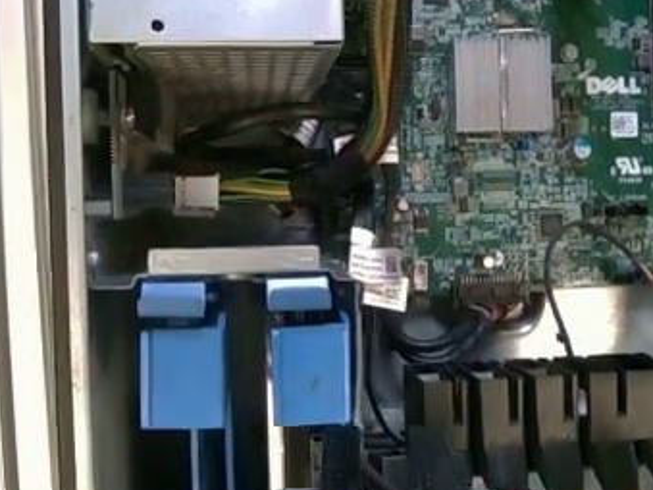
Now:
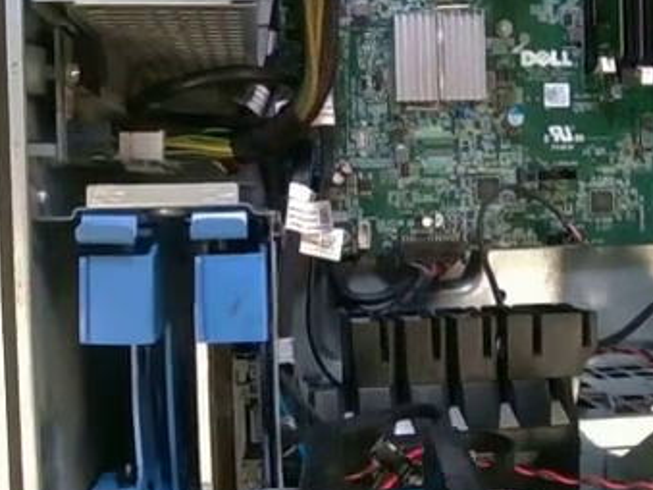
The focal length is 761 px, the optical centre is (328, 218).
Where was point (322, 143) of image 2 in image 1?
[386, 183]
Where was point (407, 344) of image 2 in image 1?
[482, 405]
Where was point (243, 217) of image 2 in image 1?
[324, 283]
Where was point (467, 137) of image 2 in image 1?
[529, 170]
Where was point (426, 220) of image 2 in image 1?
[487, 260]
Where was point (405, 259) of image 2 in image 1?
[464, 301]
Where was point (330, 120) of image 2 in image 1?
[394, 158]
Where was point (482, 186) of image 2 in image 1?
[545, 222]
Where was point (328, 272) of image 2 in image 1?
[382, 316]
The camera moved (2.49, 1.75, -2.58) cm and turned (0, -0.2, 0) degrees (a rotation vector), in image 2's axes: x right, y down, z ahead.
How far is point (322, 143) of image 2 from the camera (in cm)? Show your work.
Match in image 1: (386, 183)
Lens distortion: small
Without the rotation = (386, 183) rotated by (0, 0.2, 0) degrees = (389, 183)
Disparity in x = 389 - 322 = 67 px
Pixels from centre = 389 - 328 = 61 px
Depth = (focal length * move right - pixels from centre * move ahead) / disparity = (761 * 2.49 - 61 * (-2.58)) / 67 = (1894.89 - (-157.38)) / 67 = 2052.27 / 67 = 30.6 cm
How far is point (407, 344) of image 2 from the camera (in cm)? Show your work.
Match in image 1: (482, 405)
Lens distortion: small
Without the rotation = (482, 405) rotated by (0, 0.2, 0) degrees = (485, 405)
Disparity in x = 485 - 407 = 78 px
Pixels from centre = 485 - 328 = 157 px
Depth = (focal length * move right - pixels from centre * move ahead) / disparity = (761 * 2.49 - 157 * (-2.58)) / 78 = (1894.89 - (-405.06)) / 78 = 2299.95 / 78 = 29.5 cm
